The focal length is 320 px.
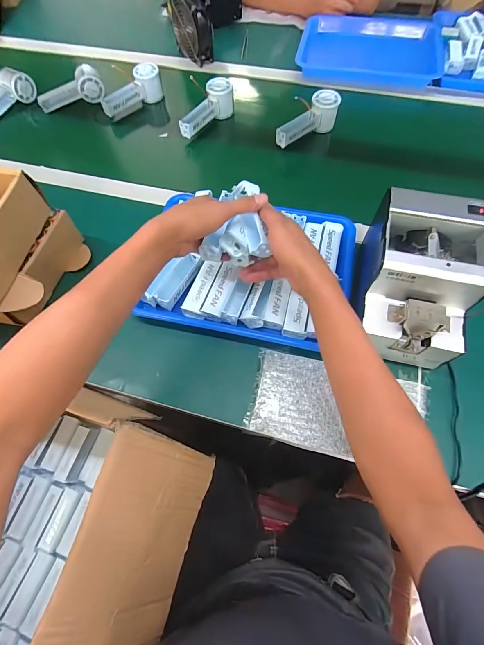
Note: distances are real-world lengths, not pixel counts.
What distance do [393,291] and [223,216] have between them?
9.18 inches

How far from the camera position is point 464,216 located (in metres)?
0.39

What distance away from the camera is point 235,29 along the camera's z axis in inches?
33.75

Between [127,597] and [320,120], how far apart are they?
0.82 m

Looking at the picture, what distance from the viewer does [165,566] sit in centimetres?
37.7

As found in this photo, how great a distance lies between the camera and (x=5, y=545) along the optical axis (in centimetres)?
56.3

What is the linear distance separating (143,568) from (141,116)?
903 mm

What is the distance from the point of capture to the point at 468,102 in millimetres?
743

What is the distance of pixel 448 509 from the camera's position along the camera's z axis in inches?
10.46

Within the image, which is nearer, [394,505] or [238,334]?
[394,505]

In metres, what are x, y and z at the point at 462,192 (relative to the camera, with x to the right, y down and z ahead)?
(0.617, -0.364, 0.890)

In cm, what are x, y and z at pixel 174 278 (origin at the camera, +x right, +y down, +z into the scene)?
(-10.6, -6.8, 50.0)

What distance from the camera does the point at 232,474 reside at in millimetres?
628

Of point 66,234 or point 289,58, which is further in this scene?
point 289,58

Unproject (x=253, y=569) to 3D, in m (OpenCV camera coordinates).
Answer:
(0.018, 0.374, 0.481)

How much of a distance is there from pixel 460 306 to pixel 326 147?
1.621 ft

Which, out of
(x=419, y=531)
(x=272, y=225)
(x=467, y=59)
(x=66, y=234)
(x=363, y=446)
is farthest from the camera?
(x=467, y=59)

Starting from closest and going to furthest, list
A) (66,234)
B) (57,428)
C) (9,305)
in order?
(9,305)
(66,234)
(57,428)

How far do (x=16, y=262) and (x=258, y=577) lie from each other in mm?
569

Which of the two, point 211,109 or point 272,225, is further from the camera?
point 211,109

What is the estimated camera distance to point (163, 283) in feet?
1.62

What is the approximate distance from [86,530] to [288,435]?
0.807 feet

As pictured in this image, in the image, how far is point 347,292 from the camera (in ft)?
1.59
